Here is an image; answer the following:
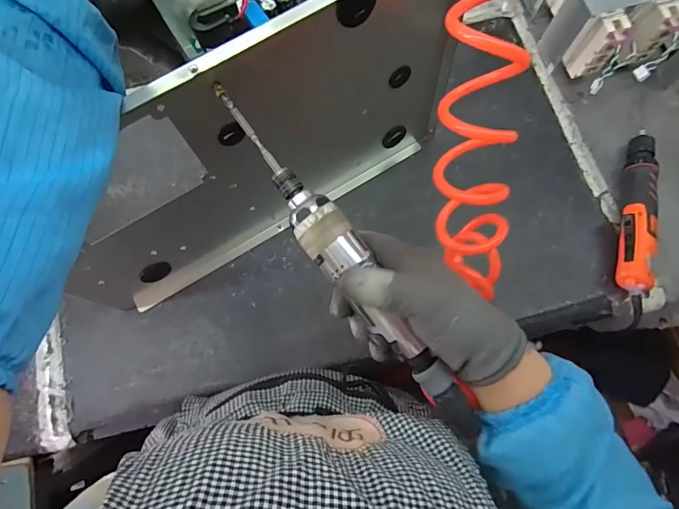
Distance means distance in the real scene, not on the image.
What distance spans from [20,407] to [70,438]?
0.257ft

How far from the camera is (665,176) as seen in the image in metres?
0.665

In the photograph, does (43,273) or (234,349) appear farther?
(234,349)

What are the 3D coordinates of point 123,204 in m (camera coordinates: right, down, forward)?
(-0.334, -0.077, 0.609)

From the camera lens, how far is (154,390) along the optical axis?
0.526m

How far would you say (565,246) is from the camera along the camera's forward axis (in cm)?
57.7

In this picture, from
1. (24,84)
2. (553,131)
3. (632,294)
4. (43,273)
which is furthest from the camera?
(553,131)

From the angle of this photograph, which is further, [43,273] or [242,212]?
[242,212]

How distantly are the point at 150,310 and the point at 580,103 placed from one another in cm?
74.7

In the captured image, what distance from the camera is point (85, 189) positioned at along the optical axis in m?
0.233

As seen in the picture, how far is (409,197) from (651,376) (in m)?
0.735

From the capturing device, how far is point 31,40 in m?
0.248

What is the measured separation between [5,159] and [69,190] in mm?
36

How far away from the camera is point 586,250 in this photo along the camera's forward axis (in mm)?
574

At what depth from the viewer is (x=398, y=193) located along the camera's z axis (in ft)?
1.975

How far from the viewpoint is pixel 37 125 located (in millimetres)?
229

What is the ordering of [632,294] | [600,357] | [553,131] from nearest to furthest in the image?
[632,294], [553,131], [600,357]

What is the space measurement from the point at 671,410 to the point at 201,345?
40.46 inches

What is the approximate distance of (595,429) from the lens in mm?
280

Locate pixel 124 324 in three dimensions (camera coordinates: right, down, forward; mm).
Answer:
(-298, 98, 547)

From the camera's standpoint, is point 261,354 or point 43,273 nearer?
point 43,273

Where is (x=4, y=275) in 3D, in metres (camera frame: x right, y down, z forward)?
(-0.154, 0.010, 0.182)

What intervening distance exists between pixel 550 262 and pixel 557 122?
0.242 meters
